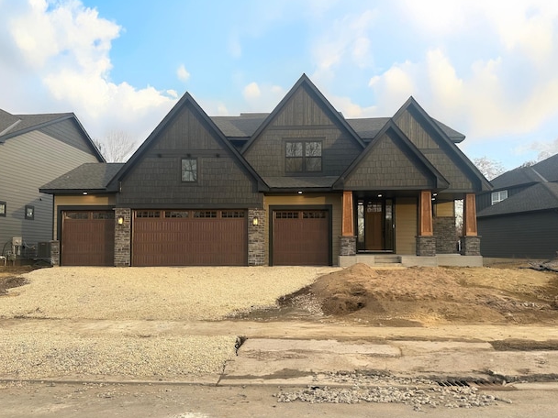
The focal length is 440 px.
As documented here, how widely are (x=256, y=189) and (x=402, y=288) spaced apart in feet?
28.4

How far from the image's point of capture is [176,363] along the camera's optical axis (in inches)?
249

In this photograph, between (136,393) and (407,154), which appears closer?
(136,393)

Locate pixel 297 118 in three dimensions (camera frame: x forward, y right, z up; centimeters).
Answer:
(1973, 85, 409)

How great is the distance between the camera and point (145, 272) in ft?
53.9

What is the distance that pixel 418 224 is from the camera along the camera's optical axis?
59.2 feet

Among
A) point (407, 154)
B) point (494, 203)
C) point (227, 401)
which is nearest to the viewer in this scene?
point (227, 401)

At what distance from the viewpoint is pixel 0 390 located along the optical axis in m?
5.51

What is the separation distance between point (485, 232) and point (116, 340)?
2881 cm

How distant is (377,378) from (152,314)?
240 inches

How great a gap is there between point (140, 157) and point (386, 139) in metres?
10.3

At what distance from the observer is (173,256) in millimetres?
18460

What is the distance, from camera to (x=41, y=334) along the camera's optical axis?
830cm

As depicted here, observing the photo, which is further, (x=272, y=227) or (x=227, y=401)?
(x=272, y=227)

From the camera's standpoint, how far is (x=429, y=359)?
20.9 ft

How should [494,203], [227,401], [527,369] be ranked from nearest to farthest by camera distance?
[227,401] → [527,369] → [494,203]

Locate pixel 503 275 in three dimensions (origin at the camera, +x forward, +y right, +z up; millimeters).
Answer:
(13804, 7140, -2115)

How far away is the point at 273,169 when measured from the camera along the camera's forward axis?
19.6 m

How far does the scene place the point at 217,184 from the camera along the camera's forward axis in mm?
18427

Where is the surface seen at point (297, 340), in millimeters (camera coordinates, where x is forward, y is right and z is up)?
(7535, 326, -2273)

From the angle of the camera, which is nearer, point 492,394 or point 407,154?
point 492,394

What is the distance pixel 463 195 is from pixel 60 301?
54.2 feet

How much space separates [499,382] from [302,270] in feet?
36.1
